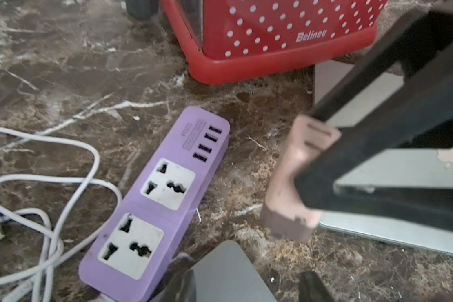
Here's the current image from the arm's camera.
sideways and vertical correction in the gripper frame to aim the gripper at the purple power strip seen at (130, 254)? Left 8.0 cm; down 7.1 cm.
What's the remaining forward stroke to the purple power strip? 7.3 cm.
